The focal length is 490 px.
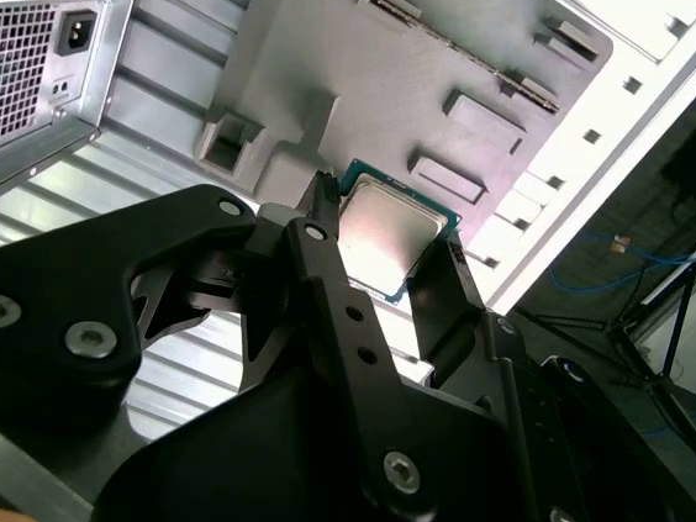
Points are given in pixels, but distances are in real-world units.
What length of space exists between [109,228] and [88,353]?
0.097 feet

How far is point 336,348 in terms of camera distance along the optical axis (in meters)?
0.078

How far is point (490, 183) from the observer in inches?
14.07

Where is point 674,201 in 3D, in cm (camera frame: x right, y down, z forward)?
(84.1, -15.2, 124.8)

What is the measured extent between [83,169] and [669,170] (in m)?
1.315

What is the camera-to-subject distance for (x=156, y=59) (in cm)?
32.9

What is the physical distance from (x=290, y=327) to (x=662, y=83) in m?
0.348

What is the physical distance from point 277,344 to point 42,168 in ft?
0.865

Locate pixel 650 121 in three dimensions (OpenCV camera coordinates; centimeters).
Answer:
(21.2, -9.8, 34.0)

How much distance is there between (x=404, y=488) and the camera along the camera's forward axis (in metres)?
0.062

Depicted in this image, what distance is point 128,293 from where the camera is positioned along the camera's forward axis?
0.075m

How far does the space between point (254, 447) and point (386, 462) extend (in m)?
0.018

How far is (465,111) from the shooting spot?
322mm

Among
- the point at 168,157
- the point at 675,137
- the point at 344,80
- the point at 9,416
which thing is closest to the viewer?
the point at 9,416

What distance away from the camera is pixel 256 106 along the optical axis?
13.26 inches

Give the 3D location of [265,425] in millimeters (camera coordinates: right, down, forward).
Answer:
(-12, 23, 69)

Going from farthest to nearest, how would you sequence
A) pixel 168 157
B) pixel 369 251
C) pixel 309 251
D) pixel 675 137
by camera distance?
pixel 675 137 → pixel 168 157 → pixel 369 251 → pixel 309 251

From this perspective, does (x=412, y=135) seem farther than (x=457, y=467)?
Yes

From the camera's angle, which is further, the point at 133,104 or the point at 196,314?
the point at 133,104

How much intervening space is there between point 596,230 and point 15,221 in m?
1.304

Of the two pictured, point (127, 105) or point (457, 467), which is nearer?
point (457, 467)

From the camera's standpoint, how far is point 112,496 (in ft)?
0.177

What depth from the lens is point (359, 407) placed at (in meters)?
0.069
